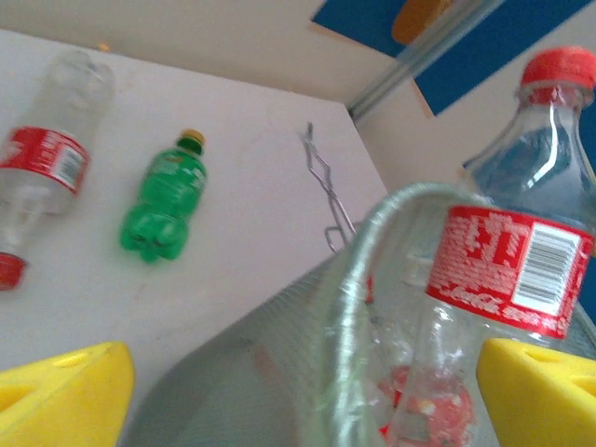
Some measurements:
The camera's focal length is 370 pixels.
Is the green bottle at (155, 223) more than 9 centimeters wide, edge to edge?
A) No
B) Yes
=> A
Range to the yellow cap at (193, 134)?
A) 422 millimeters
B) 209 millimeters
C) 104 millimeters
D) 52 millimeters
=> A
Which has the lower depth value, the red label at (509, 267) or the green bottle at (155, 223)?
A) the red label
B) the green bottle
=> A
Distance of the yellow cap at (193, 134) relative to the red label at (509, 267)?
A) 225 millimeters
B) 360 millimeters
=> B
